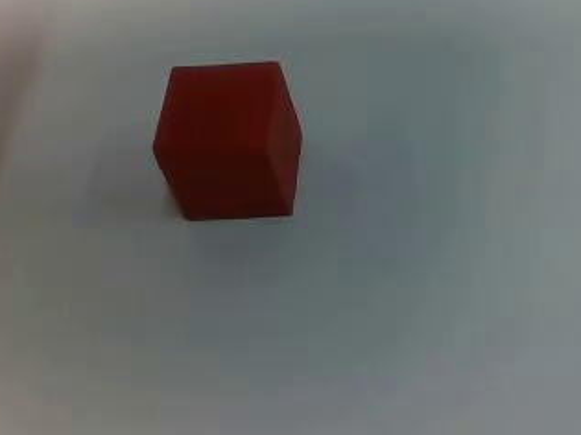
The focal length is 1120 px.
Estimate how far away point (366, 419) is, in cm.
43.4
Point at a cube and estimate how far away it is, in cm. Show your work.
Pixel: (227, 141)
Edge pixels: (223, 66), (232, 218)
Apparent size = √((232 - 223)² + (218 - 66)²) = 152 px
True size ≈ 6.8 cm
Depth = focal length × true size / apparent size = 1120 × 6.8 / 152 = 50.1 cm
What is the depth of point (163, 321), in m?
0.475
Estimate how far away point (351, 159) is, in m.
0.519
